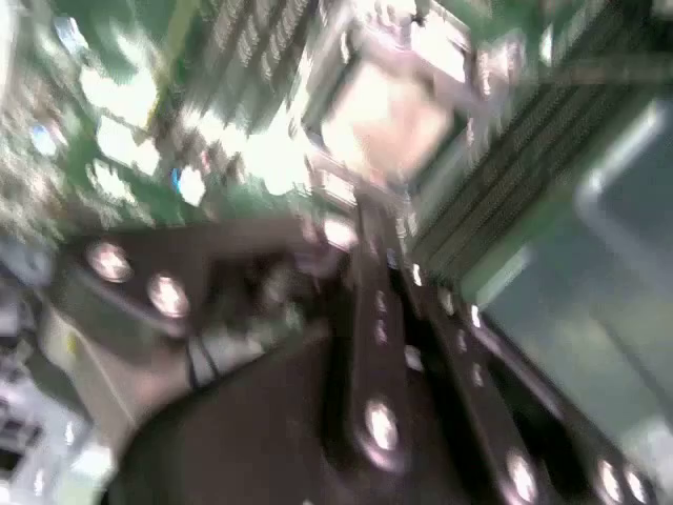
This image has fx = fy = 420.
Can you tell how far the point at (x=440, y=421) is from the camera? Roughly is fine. Around 78 mm
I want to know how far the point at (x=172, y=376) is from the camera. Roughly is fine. Around 70 mm
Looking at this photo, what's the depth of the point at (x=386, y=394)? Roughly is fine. Around 68 mm
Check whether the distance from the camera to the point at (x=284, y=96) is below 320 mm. Yes
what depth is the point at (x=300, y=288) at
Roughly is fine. Around 111 mm
